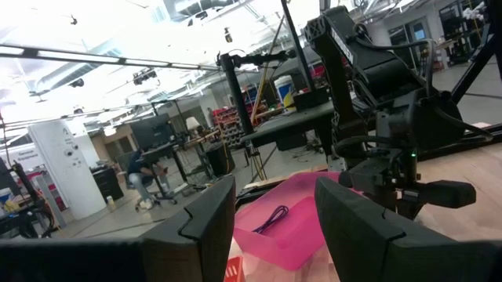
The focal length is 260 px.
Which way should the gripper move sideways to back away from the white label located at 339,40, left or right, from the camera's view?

left

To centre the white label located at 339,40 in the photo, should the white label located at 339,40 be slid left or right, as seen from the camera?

left

